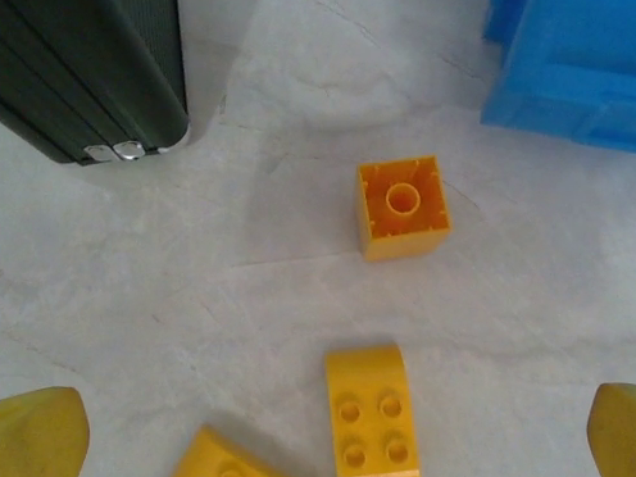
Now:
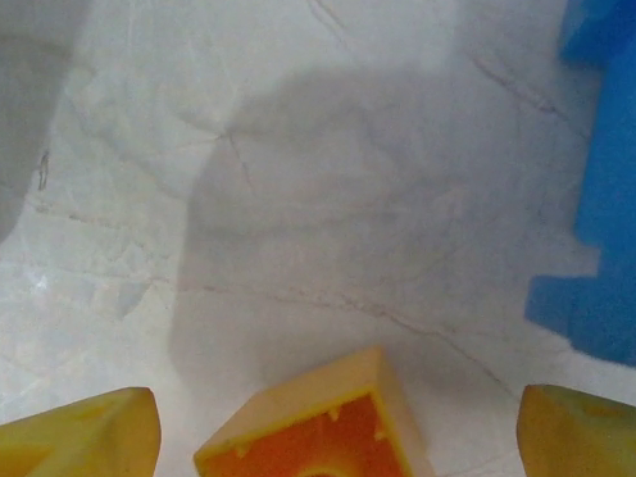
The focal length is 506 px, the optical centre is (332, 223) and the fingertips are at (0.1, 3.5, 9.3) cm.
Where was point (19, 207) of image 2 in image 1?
[209, 123]
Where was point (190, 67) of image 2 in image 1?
[301, 56]
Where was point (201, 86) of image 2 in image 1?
[307, 64]
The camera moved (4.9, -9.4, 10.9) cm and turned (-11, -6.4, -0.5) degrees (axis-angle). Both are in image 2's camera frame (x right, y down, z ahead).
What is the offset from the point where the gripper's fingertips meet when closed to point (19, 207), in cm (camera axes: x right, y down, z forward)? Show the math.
Same point in image 1: (209, 123)
Lens distortion: small
Corrected for the turn = (209, 123) rotated by (11, 6.4, 0.5) degrees = (264, 19)
Parallax in x = 264 - 19 = 245 px
Pixels from centre = 264 - 332 = -68 px
Depth = (focal length * move right - pixels from centre * move ahead) / parallax = (506 * 4.9 - (-68) * 10.9) / 245 = (2479.4 - (-741.2)) / 245 = 3220.6 / 245 = 13.1 cm
Right of the camera = (x - centre x) * depth / focal length = (19 - 332) * 13.1 / 506 = -8.1 cm
Down from the camera = (y - centre y) * depth / focal length = (207 - 223) * 13.1 / 506 = -0.4 cm
Offset = (right, down, depth) - fingertips = (-8.1, -0.4, 13.1) - (0.1, 3.5, 9.3) = (-8.2, -3.9, 3.8) cm
Between the fingers? no
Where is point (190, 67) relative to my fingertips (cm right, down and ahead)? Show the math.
Same point in image 1: (301, 56)
Lens distortion: small
Corrected for the turn = (301, 56) rotated by (11, 6.4, 0.5) degrees = (360, -61)
Parallax in x = 360 - 190 = 170 px
Pixels from centre = 360 - 332 = 28 px
Depth = (focal length * move right - pixels from centre * move ahead) / parallax = (506 * 4.9 - 28 * 10.9) / 170 = (2479.4 - 305.2) / 170 = 2174.2 / 170 = 12.8 cm
Right of the camera = (x - centre x) * depth / focal length = (190 - 332) * 12.8 / 506 = -3.6 cm
Down from the camera = (y - centre y) * depth / focal length = (67 - 223) * 12.8 / 506 = -3.9 cm
Offset = (right, down, depth) - fingertips = (-3.6, -3.9, 12.8) - (0.1, 3.5, 9.3) = (-3.7, -7.4, 3.5) cm
Between the fingers? no
